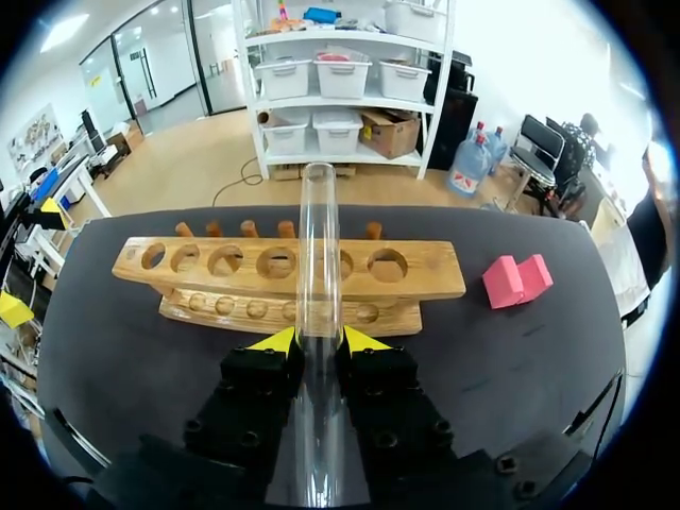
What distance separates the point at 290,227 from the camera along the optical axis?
15.0cm

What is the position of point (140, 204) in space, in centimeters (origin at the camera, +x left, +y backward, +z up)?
(168.1, -150.2, 38.6)

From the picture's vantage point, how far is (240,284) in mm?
110

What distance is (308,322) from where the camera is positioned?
0.091m

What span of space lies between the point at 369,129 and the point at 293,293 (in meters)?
1.505

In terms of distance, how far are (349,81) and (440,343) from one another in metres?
1.240

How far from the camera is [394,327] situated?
0.164 metres

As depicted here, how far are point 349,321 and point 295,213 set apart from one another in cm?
14.2

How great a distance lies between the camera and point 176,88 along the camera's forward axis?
277.1 centimetres

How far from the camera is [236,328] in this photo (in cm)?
17.4

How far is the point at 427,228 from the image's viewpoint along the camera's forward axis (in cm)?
24.4

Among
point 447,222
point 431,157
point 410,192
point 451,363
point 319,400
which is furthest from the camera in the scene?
point 431,157

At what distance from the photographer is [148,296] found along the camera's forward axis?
0.189 m

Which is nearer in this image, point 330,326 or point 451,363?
point 330,326

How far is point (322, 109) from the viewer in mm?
1355

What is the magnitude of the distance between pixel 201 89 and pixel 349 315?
3553 millimetres

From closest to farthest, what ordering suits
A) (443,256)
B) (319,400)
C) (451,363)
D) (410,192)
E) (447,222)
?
1. (319,400)
2. (443,256)
3. (451,363)
4. (447,222)
5. (410,192)

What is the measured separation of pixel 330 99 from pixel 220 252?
1.255 metres

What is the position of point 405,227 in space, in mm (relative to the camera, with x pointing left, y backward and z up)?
(-90, -244, 22)

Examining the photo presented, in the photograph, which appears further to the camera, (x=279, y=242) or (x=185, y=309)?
(x=185, y=309)

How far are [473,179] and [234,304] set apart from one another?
164.8 centimetres

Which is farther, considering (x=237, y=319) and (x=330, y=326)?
(x=237, y=319)

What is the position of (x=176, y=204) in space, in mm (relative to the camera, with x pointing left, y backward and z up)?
(1170, -1466, 334)
